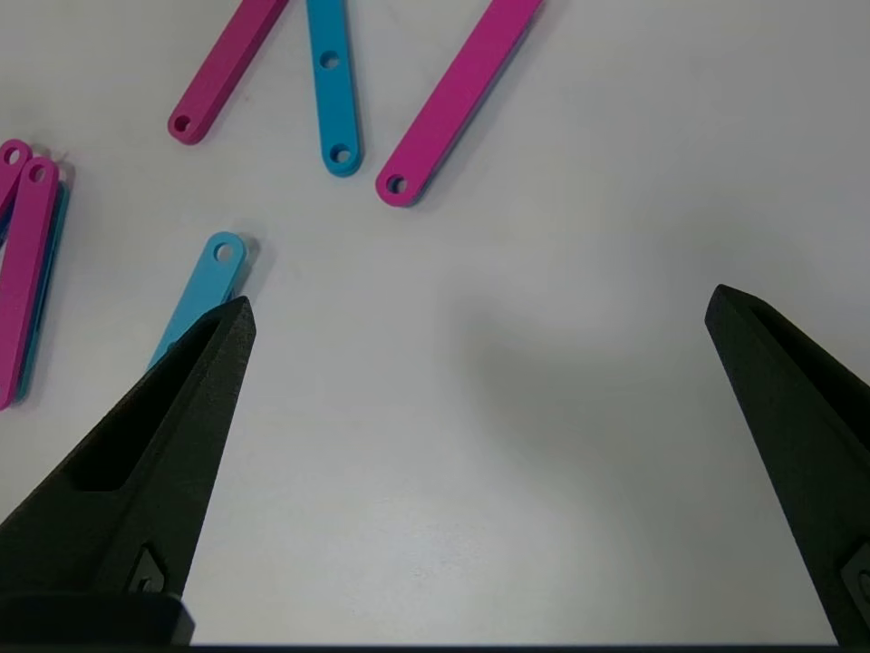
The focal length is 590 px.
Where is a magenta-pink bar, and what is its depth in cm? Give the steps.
Location: (489, 46)
Edge pixels: (438, 84), (476, 109)
Size in pixels = sqrt((476 - 438)^2 + (109 - 84)^2) = 45 px
Actual size ≈ 2.1 cm
Depth = focal length * actual size / size in pixels = 590 * 2.1 / 45 = 27.5 cm
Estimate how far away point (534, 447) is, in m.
0.24
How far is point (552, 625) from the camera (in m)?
0.23
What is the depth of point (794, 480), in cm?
9.6
